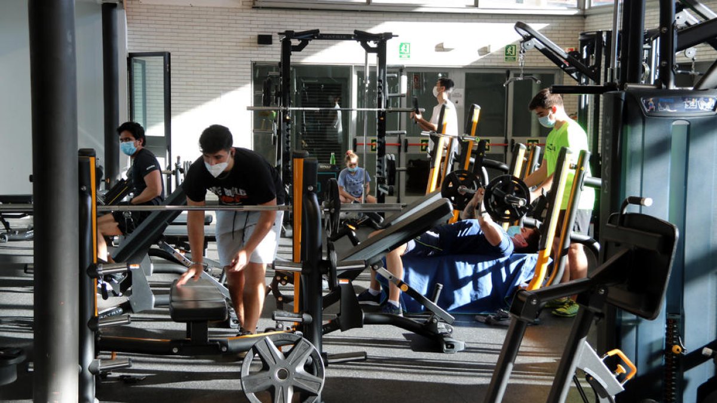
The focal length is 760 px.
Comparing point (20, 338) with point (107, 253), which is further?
point (107, 253)

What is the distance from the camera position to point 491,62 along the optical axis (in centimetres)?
1091

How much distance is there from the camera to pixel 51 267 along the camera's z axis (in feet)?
9.41

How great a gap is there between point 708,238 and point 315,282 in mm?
1461

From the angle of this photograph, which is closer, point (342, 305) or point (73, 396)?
point (73, 396)

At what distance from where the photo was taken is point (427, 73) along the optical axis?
36.0 feet

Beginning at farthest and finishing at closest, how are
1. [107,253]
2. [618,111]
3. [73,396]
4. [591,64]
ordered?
[591,64], [107,253], [73,396], [618,111]

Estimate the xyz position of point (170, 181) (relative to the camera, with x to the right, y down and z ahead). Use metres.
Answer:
(-2.49, -0.26, 10.13)

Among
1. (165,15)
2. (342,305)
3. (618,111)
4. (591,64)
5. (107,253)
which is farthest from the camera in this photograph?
(165,15)

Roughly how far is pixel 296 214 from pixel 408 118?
7.72m

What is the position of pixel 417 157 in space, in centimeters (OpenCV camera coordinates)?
(85, -62, 1092)

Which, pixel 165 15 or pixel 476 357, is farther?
pixel 165 15

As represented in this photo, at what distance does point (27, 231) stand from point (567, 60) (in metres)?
5.30

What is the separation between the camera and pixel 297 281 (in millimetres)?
3656

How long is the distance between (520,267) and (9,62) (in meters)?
7.11

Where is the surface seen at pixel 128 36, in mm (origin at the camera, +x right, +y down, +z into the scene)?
(-3165, -2280, 10531)

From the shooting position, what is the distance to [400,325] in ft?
13.4

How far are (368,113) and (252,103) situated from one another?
64.7 inches

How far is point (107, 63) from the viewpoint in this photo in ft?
33.6

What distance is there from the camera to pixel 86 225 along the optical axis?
3.04m

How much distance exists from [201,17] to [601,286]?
9572 millimetres

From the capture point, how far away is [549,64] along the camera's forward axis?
10938mm

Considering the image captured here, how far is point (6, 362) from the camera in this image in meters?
3.45
